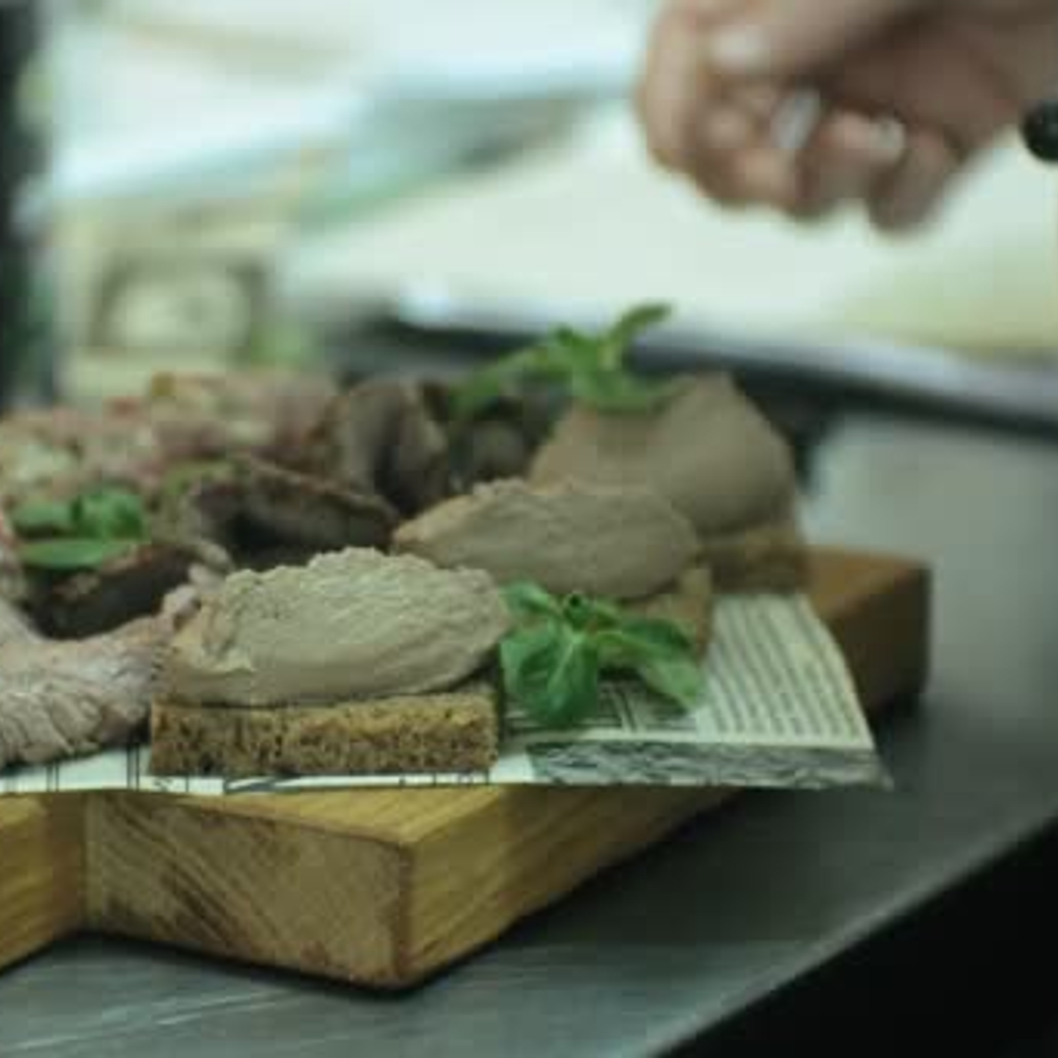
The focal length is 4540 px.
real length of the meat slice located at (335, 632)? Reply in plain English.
Somewhere around 0.077 meters.
